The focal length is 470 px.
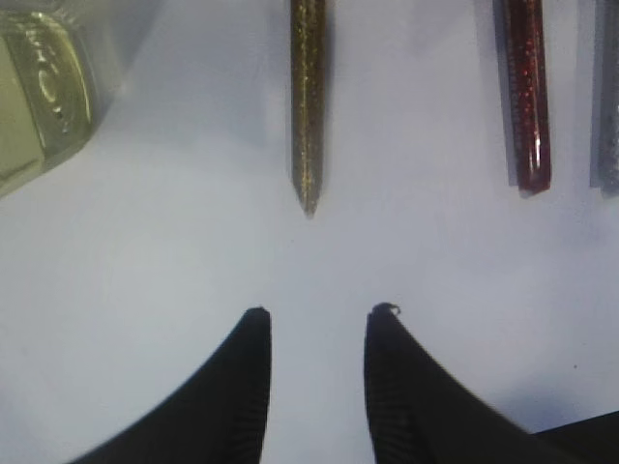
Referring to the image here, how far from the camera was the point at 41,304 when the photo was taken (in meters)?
0.247

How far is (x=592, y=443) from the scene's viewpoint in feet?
0.932

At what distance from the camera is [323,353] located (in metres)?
0.261

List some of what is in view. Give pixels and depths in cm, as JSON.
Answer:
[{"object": "bottle", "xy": [40, 96], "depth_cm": 17.2}, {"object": "red glue", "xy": [528, 96], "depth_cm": 20.0}]

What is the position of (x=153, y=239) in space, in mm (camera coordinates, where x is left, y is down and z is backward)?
(77, 11, -234)

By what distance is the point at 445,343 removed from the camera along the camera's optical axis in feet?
0.852

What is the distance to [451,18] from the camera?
199 millimetres

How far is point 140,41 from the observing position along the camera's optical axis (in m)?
0.201

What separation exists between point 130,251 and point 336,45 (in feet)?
0.455

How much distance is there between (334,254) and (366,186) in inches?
1.54

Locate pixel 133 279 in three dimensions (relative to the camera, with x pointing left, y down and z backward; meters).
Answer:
(0.089, 0.032, -0.242)

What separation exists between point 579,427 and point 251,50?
280 millimetres

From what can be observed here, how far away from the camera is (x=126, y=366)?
263mm

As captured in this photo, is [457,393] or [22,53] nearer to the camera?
[457,393]

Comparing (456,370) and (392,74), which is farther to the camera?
(456,370)

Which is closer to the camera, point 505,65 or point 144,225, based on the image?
point 505,65

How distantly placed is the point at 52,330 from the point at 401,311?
18.5 cm

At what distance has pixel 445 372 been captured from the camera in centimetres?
8.8
